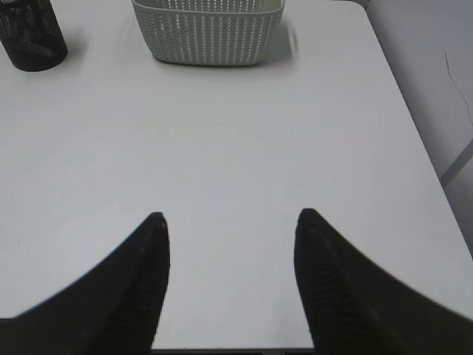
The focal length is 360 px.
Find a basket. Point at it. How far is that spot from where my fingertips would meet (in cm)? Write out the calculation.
Where the fingertips would meet: at (234, 240), depth ≈ 12.1 cm
Basket: at (199, 32), depth ≈ 46.2 cm
Forward = object depth − fingertip depth = 46.2 − 12.1 = 34.1 cm
Right of the fingertips ≈ -4.7 cm
Down from the fingertips ≈ -19.2 cm
Straight-line distance = √(forward² + right² + down²) = √(34.1² + (-4.7)² + (-19.2)²) = 39.4 cm
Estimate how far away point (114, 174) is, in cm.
39.3
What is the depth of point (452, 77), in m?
0.423
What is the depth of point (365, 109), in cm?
47.2
